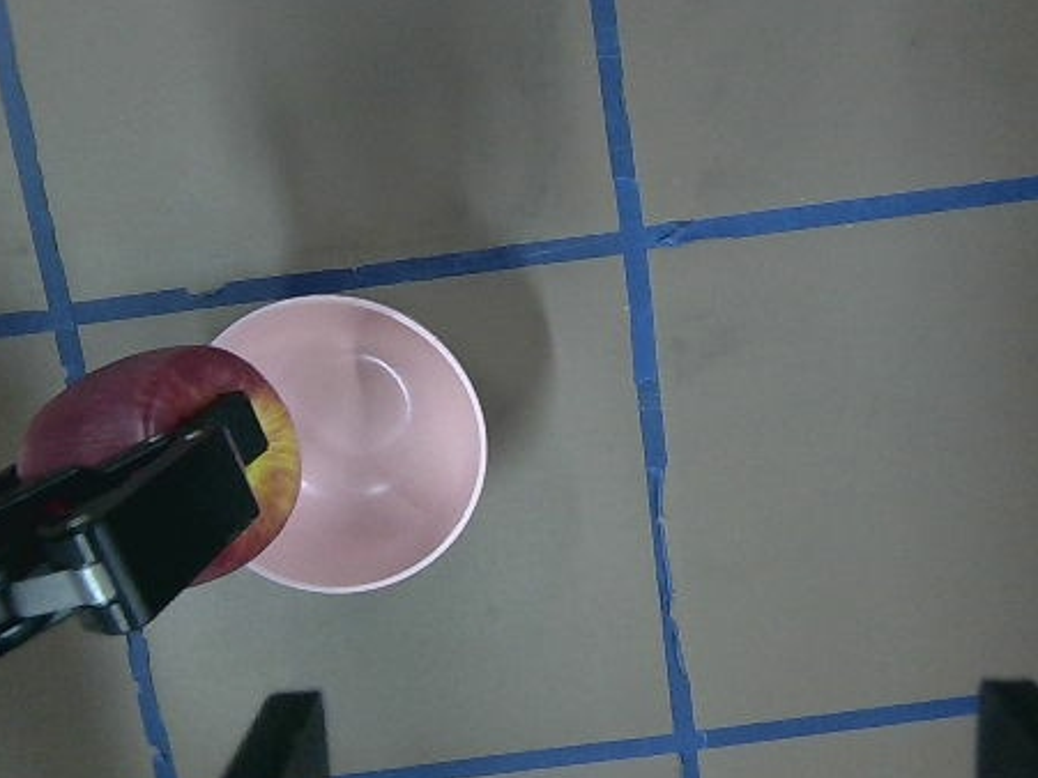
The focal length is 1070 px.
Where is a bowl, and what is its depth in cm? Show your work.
Position in the image: (385, 403)
Opposite edges: (333, 294), (382, 585)
Size in pixels = √((382 − 333)² + (585 − 294)²) = 295 px
Real size ≈ 11.9 cm
Depth = focal length × real size / size in pixels = 1070 × 11.9 / 295 = 43.2 cm
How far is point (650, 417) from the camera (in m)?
0.46
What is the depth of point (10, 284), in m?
0.45
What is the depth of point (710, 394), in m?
0.46
